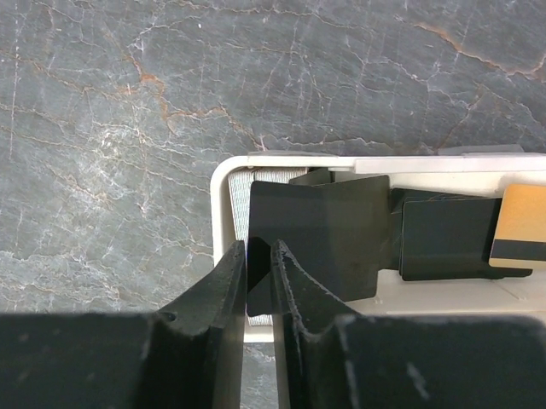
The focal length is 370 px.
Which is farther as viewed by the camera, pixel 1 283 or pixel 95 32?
pixel 1 283

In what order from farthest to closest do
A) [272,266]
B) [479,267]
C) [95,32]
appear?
[479,267] → [95,32] → [272,266]

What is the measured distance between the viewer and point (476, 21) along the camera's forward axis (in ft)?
0.745

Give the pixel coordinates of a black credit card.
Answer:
(319, 231)

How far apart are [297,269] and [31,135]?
8.45 inches

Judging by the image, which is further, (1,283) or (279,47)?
(1,283)

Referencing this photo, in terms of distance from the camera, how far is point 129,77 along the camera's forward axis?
22.7 cm

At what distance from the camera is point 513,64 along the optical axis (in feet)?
0.761

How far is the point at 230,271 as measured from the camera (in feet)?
0.351

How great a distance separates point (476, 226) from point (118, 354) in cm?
25.2

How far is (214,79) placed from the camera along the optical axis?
229mm

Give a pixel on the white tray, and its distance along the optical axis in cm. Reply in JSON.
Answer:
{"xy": [414, 161], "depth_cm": 17.8}

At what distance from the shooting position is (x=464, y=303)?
0.222 m

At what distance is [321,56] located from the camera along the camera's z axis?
0.228 meters

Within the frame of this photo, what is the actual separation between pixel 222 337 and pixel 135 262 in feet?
0.675

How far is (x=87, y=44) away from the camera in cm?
22.3

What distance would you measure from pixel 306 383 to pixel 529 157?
177 millimetres

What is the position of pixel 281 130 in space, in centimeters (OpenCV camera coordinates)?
(0.5, -4.7, 23.6)

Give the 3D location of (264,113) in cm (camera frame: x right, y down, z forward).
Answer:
(-0.5, -5.7, 23.4)
